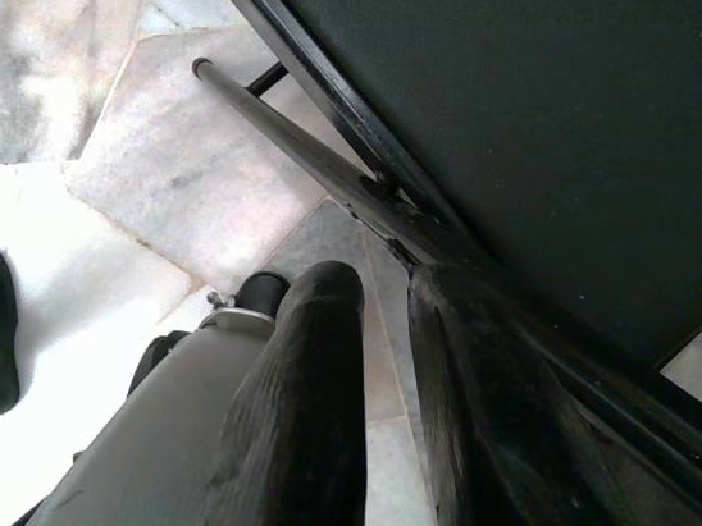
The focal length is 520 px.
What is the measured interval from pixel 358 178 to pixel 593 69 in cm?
12.6

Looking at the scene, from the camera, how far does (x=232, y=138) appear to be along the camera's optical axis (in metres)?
0.62

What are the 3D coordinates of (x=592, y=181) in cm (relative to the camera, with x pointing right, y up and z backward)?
(11.4, 3.8, -23.8)

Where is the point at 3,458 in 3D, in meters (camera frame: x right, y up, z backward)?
(-0.419, -0.236, -0.638)

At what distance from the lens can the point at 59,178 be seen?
606 millimetres

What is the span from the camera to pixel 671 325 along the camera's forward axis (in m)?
0.25

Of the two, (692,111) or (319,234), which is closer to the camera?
(692,111)

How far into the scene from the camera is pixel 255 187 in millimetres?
632

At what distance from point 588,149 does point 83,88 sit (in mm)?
576

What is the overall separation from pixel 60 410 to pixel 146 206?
271 mm

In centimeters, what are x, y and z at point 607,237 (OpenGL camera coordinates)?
(12.3, 1.2, -24.3)

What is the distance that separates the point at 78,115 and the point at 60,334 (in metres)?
0.26

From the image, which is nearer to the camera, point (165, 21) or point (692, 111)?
point (692, 111)

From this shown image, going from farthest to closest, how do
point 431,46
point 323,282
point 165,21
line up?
point 165,21 → point 431,46 → point 323,282

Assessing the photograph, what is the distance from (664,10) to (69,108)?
603 millimetres

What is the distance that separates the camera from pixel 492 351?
0.224 feet

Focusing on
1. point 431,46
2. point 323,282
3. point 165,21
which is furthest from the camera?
point 165,21

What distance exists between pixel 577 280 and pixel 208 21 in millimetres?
538

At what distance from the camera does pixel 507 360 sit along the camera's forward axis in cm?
6.7

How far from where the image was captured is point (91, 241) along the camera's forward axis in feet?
2.08

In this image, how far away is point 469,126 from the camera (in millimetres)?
233

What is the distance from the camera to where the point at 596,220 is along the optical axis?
0.24 m

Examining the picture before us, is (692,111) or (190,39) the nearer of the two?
(692,111)
